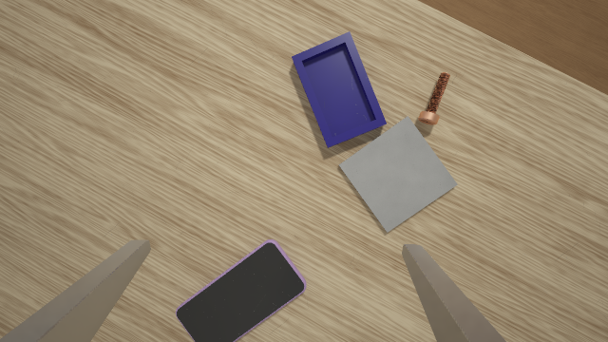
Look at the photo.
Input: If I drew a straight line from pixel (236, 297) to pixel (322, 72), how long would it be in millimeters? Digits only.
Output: 259
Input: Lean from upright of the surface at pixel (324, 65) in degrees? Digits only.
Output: 90
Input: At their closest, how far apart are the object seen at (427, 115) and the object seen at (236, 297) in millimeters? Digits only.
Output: 198
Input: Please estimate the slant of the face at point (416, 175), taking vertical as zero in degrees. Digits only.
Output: 90
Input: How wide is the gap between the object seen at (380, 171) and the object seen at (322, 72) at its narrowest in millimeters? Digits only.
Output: 6
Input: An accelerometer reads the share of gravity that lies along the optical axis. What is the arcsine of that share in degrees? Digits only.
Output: 86
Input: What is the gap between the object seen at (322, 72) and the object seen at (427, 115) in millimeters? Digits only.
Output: 34
